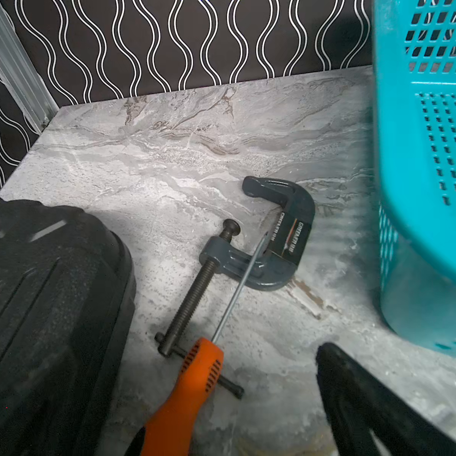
[request] how far left right up down to get on the orange-handled screwdriver located at (x=162, y=437)
Use cm. No need to be exact. Write numbers in words.
[reply] Left by one centimetre; down by four centimetres
[request] depth from camera for the orange-handled screwdriver located at (x=162, y=437)
Use cm. No need to be exact. Write numbers in words.
[reply] Eleven centimetres
